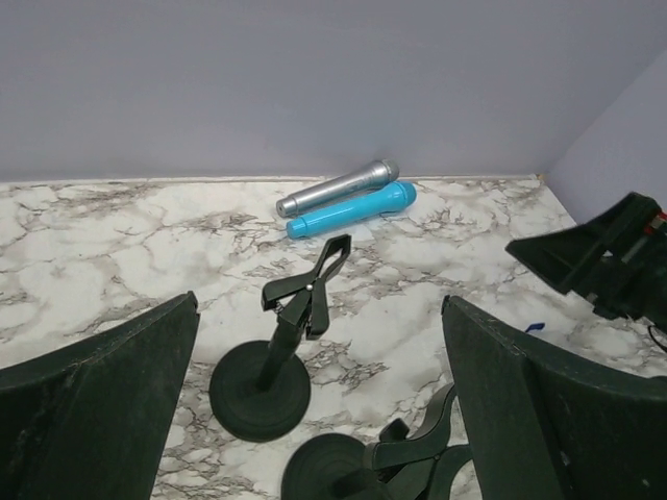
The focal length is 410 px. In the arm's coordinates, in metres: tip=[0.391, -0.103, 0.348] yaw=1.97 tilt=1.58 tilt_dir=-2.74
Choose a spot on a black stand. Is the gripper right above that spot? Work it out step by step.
Black stand: pixel (261, 382)
Where the gripper would land: (225, 486)
Gap right in the picture: about 0.018 m
Gap up in the picture: about 0.092 m
Picture right, in the arm's axes = (cos(yaw), sin(yaw)) = (cos(1.97), sin(1.97)) = (-0.389, 0.921)
Picture up, in the arm's axes = (-sin(yaw), cos(yaw)) = (-0.921, -0.389)
Move = gap right * picture right + gap up * picture up = 0.018 * (-0.389, 0.921) + 0.092 * (-0.921, -0.389) = (-0.092, -0.019) m
New position = tip + move = (0.391, -0.103) + (-0.092, -0.019) = (0.299, -0.122) m
Length of the move = sqrt((-0.092)^2 + (-0.019)^2) = 0.094 m
Lined up (within 0.02 m)? 0.094 >= 0.02, so no
